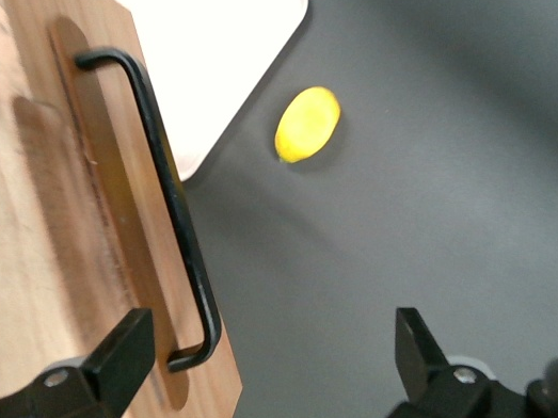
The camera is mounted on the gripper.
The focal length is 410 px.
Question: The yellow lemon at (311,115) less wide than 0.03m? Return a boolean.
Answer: False

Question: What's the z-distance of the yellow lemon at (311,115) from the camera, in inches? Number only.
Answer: 16.4

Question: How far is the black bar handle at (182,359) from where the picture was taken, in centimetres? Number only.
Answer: 20.0

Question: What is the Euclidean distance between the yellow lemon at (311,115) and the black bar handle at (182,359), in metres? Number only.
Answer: 0.272

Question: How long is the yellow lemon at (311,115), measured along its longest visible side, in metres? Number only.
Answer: 0.086

